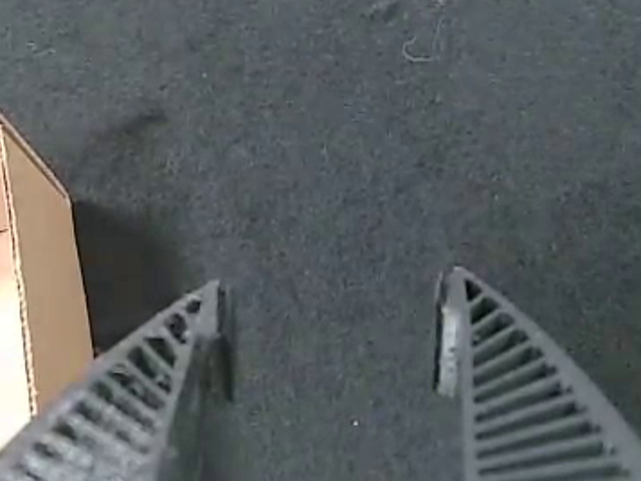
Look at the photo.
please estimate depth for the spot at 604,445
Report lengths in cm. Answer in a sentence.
From the viewpoint of this photo, the spot at 604,445 is 9.8 centimeters away.
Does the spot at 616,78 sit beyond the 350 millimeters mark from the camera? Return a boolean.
False
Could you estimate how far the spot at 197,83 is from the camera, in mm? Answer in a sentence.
The depth of the spot at 197,83 is 272 millimeters.
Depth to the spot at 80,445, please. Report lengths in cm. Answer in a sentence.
The camera is separated from the spot at 80,445 by 9.7 centimeters.
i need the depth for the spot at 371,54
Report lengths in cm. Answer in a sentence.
The camera is separated from the spot at 371,54 by 26.7 centimeters.
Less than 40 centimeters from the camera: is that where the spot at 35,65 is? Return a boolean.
True
